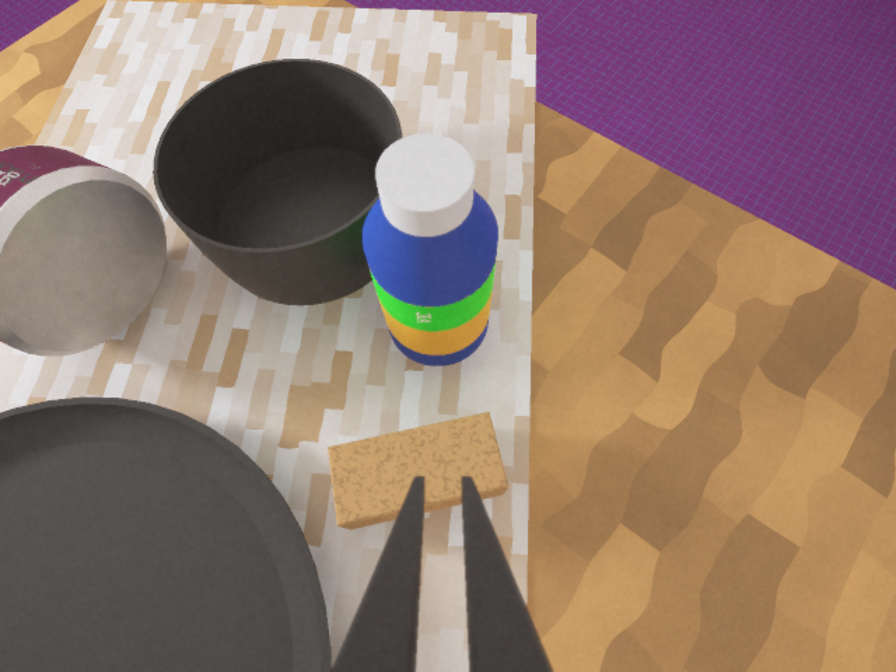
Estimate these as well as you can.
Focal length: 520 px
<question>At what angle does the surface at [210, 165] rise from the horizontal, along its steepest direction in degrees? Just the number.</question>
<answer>86</answer>
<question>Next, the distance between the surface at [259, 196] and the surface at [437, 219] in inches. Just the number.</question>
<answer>7</answer>
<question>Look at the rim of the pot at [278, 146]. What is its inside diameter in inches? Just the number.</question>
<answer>4</answer>
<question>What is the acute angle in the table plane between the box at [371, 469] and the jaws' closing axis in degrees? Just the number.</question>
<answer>12</answer>
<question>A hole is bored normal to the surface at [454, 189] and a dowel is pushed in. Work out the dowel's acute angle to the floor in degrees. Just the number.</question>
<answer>89</answer>
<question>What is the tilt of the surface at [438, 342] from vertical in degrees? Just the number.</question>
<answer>0</answer>
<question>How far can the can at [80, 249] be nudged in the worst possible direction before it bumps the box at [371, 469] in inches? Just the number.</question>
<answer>5</answer>
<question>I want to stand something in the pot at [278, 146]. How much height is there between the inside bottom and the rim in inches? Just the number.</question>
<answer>2</answer>
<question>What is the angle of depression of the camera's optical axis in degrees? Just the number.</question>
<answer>67</answer>
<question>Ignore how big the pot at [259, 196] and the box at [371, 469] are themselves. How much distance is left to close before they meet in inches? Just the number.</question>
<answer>3</answer>
